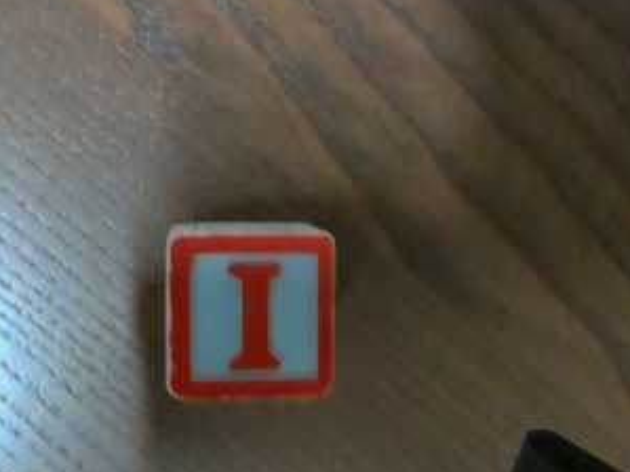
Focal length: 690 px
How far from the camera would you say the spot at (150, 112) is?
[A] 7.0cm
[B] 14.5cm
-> B
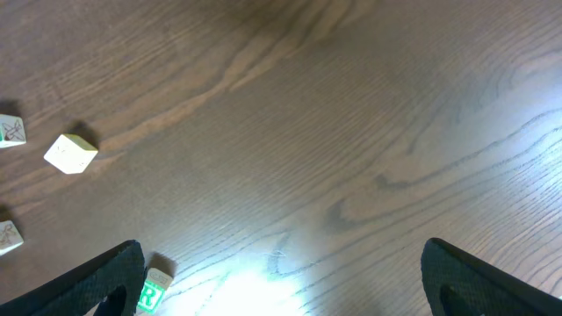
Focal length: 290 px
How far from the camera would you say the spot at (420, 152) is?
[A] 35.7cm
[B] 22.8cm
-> A
